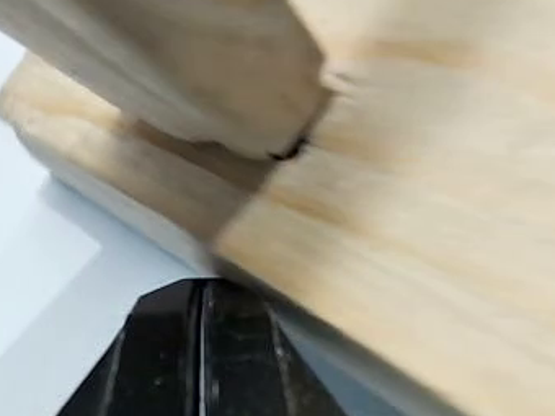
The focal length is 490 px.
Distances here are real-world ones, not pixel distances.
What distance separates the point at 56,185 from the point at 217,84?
0.246 ft

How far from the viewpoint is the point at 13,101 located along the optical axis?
0.124m

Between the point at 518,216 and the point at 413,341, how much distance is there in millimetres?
24

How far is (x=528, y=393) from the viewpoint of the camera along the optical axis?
0.218ft

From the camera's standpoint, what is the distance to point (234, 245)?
0.282ft

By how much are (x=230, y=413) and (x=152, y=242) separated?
56 millimetres

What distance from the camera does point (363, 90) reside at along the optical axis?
9.4 centimetres

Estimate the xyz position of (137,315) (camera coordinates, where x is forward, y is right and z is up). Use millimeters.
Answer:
(77, -23, -18)

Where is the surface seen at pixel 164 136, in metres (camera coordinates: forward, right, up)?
(0.101, -0.023, 0.015)

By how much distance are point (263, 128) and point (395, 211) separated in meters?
0.025

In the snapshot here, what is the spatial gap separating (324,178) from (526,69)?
3.5 cm

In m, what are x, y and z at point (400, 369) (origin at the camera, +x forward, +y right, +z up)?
(0.071, 0.017, -0.023)

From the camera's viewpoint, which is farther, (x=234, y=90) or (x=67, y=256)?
(x=67, y=256)

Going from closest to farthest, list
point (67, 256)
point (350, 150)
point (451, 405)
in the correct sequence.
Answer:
point (451, 405) → point (350, 150) → point (67, 256)

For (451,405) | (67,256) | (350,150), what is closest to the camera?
(451,405)

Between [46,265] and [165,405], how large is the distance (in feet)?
0.242

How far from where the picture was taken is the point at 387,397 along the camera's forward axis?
0.077m

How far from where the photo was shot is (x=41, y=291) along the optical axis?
0.113m

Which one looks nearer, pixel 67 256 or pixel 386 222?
pixel 386 222

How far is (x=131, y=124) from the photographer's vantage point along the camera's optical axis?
0.107m

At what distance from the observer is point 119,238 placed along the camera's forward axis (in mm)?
112

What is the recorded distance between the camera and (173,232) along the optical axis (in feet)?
0.307

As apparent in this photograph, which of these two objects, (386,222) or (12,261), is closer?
(386,222)
